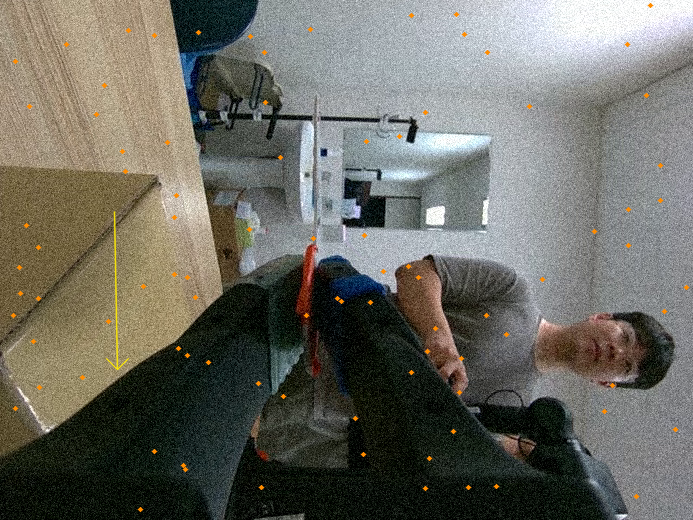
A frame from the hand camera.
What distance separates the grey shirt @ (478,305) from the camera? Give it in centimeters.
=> approximately 99 cm
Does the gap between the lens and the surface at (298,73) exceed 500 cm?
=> no
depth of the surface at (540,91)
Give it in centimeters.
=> approximately 224 cm
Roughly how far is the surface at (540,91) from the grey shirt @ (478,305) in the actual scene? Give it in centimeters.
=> approximately 175 cm
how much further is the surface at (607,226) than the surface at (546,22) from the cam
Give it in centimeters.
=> approximately 74 cm
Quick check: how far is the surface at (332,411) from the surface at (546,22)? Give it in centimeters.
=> approximately 160 cm
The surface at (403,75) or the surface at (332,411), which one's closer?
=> the surface at (332,411)
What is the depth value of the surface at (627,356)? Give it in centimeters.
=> approximately 89 cm
